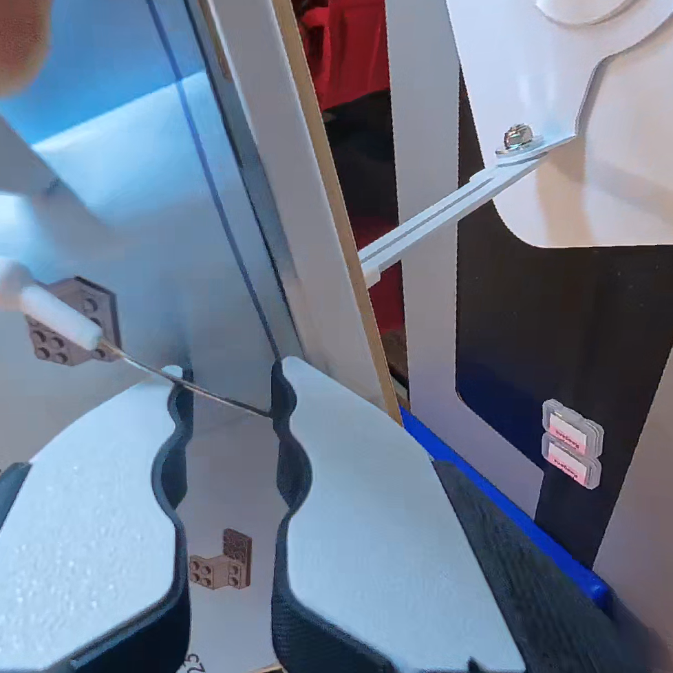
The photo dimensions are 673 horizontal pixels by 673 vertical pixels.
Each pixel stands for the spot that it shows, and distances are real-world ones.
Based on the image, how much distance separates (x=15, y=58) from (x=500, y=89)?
0.859 feet

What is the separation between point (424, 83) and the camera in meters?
0.34

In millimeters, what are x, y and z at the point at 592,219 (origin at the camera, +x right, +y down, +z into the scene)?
(103, -46, 271)

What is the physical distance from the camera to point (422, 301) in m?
0.43

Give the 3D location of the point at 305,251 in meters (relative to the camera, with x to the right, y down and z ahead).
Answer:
(-0.009, -0.018, 0.129)

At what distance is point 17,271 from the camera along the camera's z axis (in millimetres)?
106

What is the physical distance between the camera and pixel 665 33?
218mm

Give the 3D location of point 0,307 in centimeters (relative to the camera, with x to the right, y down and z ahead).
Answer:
(-7.1, -0.6, 10.7)

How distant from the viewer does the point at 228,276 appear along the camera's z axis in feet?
0.41

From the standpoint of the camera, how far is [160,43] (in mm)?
118

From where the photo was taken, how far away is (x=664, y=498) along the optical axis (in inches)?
11.88

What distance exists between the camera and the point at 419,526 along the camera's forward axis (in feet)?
0.27

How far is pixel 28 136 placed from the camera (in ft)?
0.39
